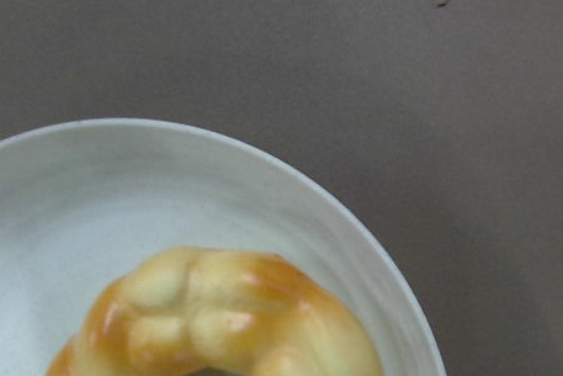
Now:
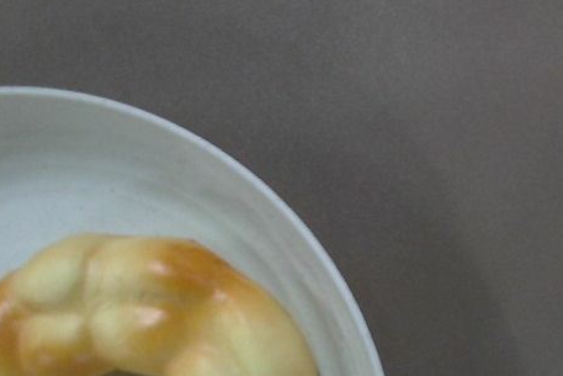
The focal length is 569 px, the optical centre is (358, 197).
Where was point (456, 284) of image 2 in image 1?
[507, 299]
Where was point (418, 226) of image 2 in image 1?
[474, 247]
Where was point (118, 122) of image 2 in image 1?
[216, 150]
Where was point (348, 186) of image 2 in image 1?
[412, 210]
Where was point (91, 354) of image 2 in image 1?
[190, 353]
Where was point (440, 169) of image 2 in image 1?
[495, 197]
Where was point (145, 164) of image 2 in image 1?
[236, 187]
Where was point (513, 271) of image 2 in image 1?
[558, 290]
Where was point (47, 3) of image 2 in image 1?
[145, 39]
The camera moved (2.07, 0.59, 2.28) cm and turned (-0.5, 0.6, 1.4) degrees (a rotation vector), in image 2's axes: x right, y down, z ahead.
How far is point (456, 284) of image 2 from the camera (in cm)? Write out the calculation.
Same point in image 1: (507, 299)
Lens distortion: small
With the camera's turn undone = (507, 299) rotated by (0.5, -0.6, -1.4) degrees = (503, 290)
Parallax in x = 503 - 456 = 47 px
Pixels from centre = 503 - 358 = 145 px
Depth = (focal length * move right - pixels from centre * move ahead) / parallax = (569 * 2.07 - 145 * 2.28) / 47 = (1177.83 - 330.6) / 47 = 847.23 / 47 = 18.0 cm
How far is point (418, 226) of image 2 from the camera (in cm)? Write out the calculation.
Same point in image 1: (474, 247)
Lens distortion: small
With the camera's turn undone = (474, 247) rotated by (0.5, -0.6, -1.4) degrees = (469, 239)
Parallax in x = 469 - 418 = 51 px
Pixels from centre = 469 - 358 = 111 px
Depth = (focal length * move right - pixels from centre * move ahead) / parallax = (569 * 2.07 - 111 * 2.28) / 51 = (1177.83 - 253.08) / 51 = 924.75 / 51 = 18.1 cm
